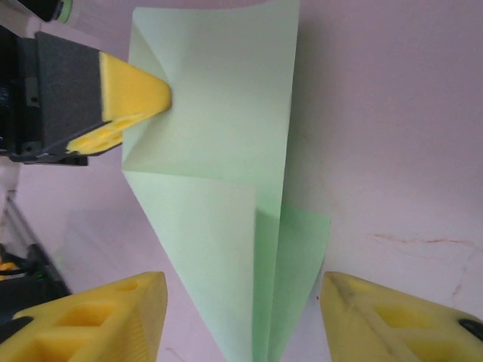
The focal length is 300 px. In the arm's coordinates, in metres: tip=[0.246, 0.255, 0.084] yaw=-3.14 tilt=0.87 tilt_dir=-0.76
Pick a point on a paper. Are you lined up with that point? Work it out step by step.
Paper: at (219, 151)
Spot straight below the gripper: (338, 257)
Error right in the picture ≈ -0.046 m
Error up in the picture ≈ 0.054 m
Picture right, in the arm's axes = (cos(yaw), sin(yaw)) = (cos(-3.14), sin(-3.14)) = (-1.000, -0.002)
Picture up, in the arm's axes = (-sin(yaw), cos(yaw)) = (0.002, -1.000)
Move = error right × picture right + error up × picture up = -0.046 × (-1.000, -0.002) + 0.054 × (0.002, -1.000) = (0.046, -0.054) m
Goal = tip + move = (0.246, 0.255) + (0.046, -0.054) = (0.292, 0.201) m
Distance to move = √(0.046² + (-0.054)²) = 0.071 m
Lined up (within 0.02 m)? 0.071 ≥ 0.02, so no
